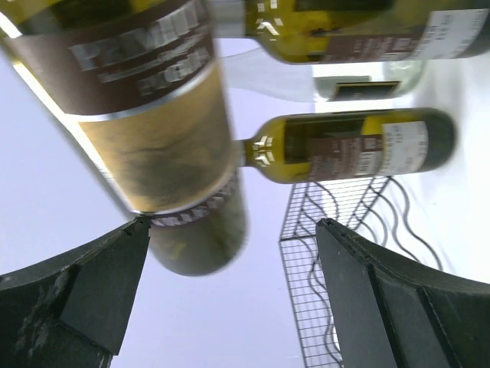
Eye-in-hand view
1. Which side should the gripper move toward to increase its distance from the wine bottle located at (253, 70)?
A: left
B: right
A
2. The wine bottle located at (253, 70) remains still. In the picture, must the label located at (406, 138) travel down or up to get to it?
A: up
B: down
A
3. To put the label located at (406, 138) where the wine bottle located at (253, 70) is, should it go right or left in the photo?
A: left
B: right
A
